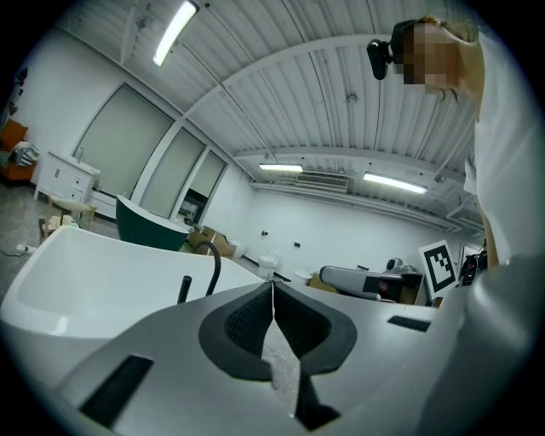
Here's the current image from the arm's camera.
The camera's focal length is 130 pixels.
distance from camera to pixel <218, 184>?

about 141.7 in

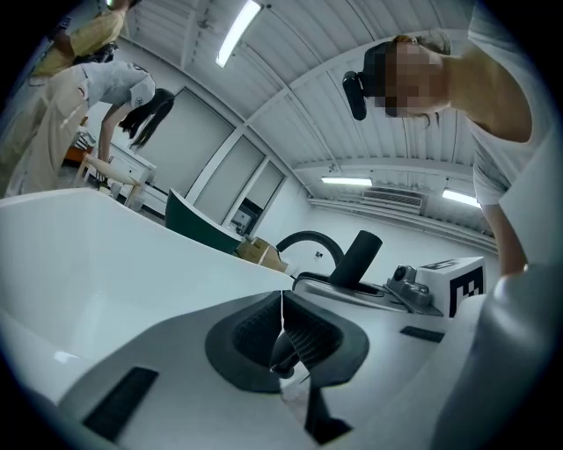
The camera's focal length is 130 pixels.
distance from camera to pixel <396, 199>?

about 86.3 in

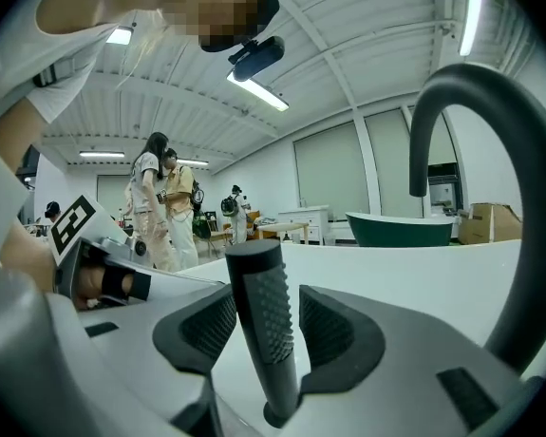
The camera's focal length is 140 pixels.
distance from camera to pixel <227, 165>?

about 198.2 in

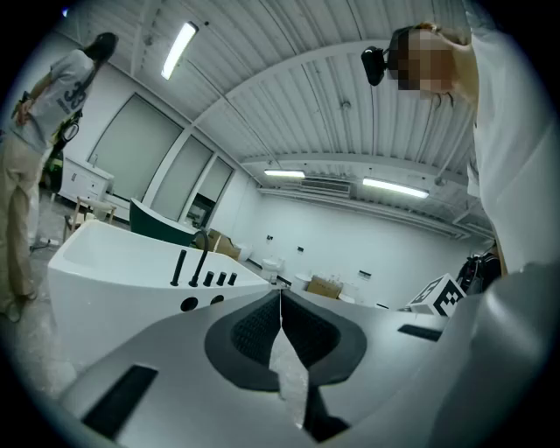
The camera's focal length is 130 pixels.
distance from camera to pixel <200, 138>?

about 109.9 in

